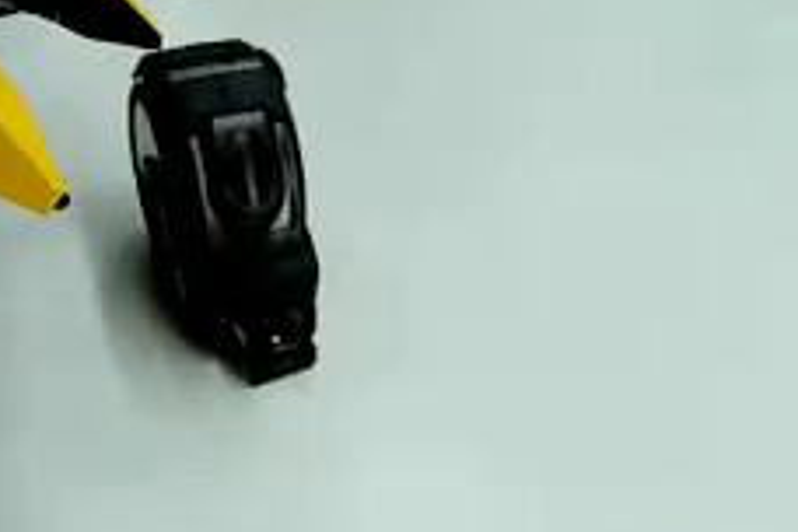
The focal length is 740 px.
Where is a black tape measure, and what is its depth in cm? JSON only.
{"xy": [211, 124], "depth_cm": 22.2}
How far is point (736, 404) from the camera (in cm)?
22.8
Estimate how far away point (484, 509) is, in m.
0.196
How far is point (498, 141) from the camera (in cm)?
37.6
